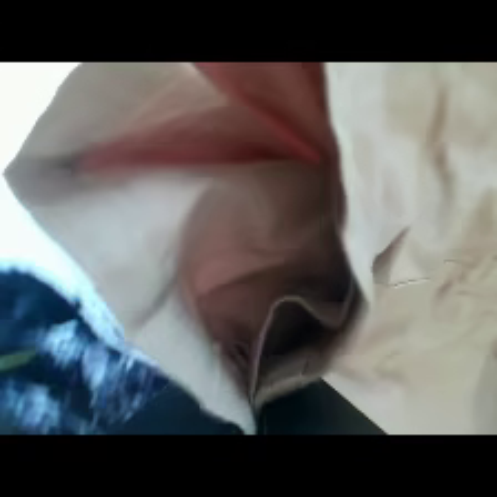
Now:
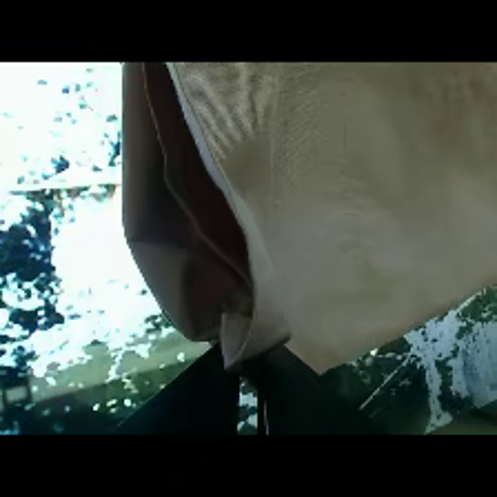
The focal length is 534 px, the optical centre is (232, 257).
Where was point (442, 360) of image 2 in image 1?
out of view
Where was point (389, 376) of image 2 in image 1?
out of view
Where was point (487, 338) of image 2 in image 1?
out of view
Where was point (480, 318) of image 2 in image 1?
out of view
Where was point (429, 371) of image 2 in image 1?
out of view
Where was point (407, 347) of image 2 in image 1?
out of view
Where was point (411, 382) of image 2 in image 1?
out of view
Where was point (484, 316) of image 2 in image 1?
out of view
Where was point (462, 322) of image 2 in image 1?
out of view
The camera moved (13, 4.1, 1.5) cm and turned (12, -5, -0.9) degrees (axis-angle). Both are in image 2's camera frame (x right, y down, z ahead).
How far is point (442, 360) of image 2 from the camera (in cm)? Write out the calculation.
Match in image 1: out of view, so can't triangulate
Depth: about 37.2 cm
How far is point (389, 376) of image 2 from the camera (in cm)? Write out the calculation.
Match in image 1: out of view, so can't triangulate
Depth: about 34.5 cm
